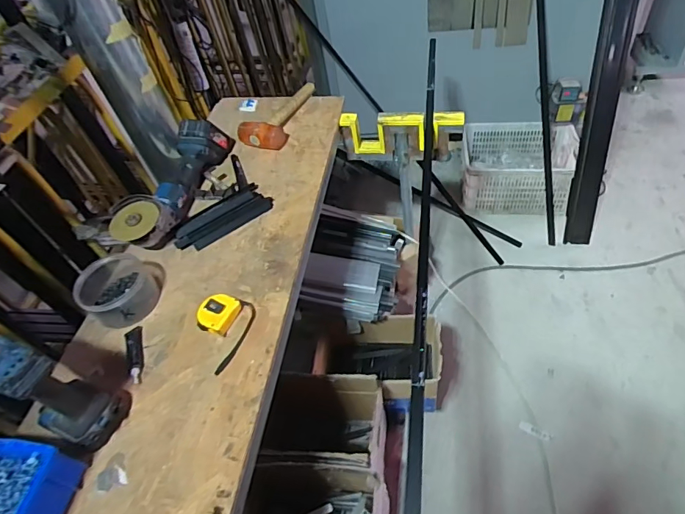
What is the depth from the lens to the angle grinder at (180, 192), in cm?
97.4
